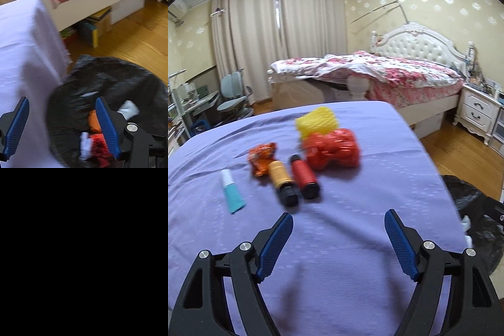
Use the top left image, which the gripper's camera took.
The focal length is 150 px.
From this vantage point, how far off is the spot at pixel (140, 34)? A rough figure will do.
112 centimetres
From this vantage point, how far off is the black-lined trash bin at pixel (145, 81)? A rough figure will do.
32 centimetres
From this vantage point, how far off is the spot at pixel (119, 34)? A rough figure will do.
113 centimetres
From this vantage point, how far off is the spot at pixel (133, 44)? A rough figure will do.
106 centimetres
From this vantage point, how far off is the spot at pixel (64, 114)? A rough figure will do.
31 centimetres
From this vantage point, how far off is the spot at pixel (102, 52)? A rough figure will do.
102 centimetres
